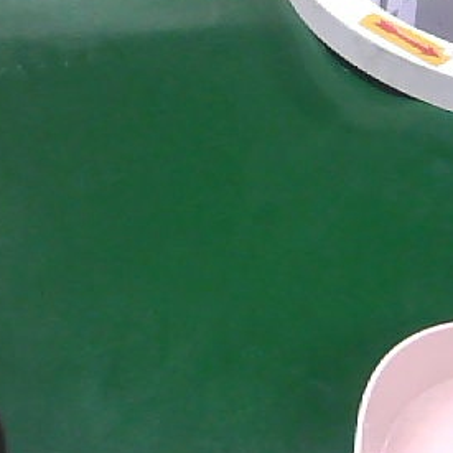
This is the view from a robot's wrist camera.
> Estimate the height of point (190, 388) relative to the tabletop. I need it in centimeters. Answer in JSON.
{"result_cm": 0.0}
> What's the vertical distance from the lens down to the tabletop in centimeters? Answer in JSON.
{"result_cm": 40.1}
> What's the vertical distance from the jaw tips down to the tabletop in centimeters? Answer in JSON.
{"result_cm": 29.1}
